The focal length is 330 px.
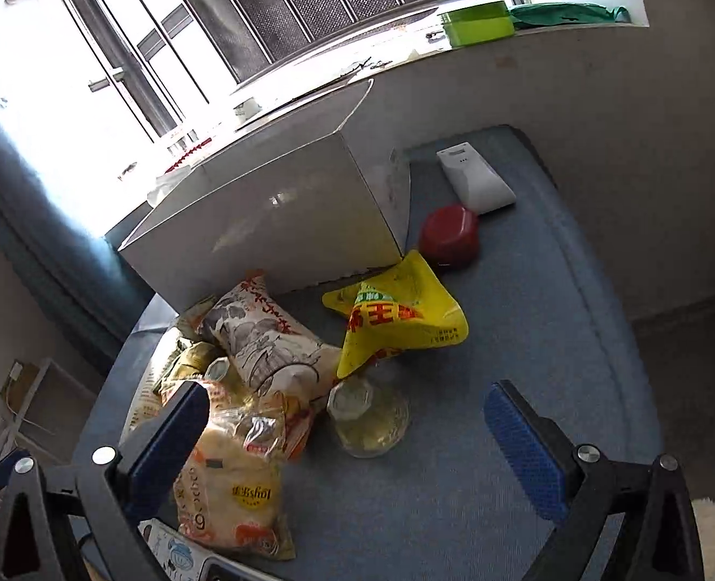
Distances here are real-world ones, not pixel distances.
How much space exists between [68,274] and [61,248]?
0.063 m

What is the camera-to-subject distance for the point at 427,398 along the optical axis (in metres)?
0.179

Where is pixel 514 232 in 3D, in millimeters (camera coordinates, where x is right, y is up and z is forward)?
(123, 45, 237)

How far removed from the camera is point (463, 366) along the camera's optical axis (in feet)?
0.602

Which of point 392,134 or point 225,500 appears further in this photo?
point 392,134

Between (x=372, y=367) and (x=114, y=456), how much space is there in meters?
0.167

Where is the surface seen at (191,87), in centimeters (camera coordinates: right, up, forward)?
(-50.3, 62.6, 78.7)

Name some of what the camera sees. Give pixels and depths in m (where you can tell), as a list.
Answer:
- white cardboard box [285, 224]: 0.253 m
- clear wrapped sweet [368, 418]
- cow-print bag [269, 342]: 0.199 m
- red bowl [449, 234]: 0.232 m
- yellow pack [398, 321]: 0.167 m

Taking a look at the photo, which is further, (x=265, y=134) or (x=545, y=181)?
(x=265, y=134)

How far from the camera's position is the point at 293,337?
7.95 inches

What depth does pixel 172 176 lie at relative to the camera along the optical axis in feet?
1.575

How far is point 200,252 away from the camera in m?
0.287

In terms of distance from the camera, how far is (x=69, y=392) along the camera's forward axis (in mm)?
689

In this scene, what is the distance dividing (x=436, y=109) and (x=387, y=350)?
36.7 cm

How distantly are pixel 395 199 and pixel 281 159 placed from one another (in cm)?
11.0

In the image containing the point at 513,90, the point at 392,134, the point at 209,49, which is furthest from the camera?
the point at 209,49

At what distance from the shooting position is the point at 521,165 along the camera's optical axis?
0.297 meters

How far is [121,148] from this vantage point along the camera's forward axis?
0.761 m
